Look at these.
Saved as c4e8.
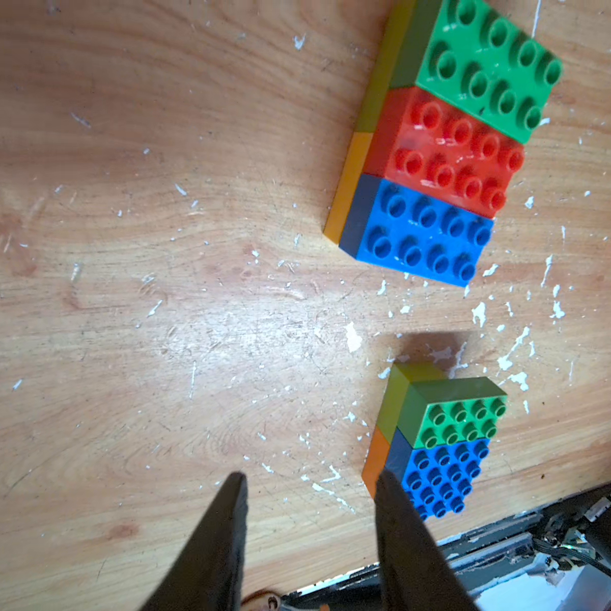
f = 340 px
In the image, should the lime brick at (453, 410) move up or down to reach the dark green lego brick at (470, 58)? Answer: Up
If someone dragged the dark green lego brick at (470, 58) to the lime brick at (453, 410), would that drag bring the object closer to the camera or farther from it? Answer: Farther
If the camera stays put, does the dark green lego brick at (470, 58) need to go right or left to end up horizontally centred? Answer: Left
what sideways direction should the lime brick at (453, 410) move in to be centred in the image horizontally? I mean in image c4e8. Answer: Left
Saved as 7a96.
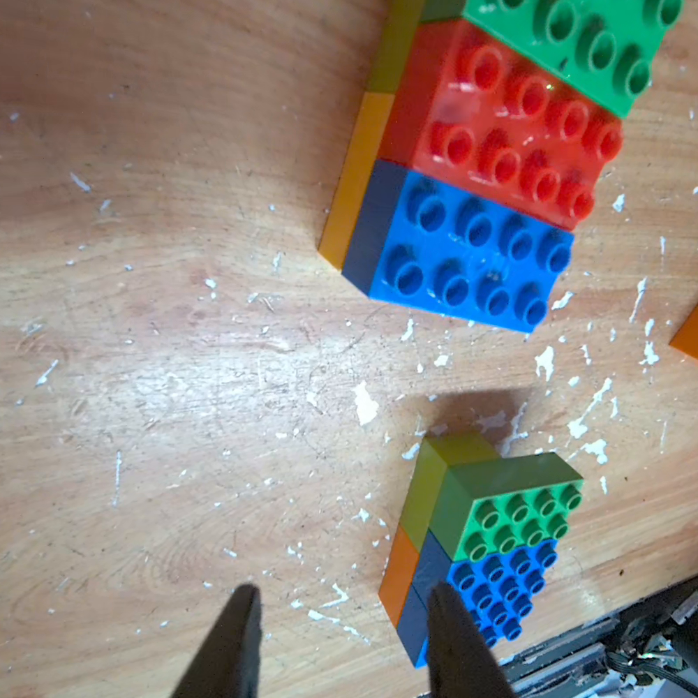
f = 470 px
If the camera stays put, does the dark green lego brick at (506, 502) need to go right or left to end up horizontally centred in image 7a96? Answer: Left
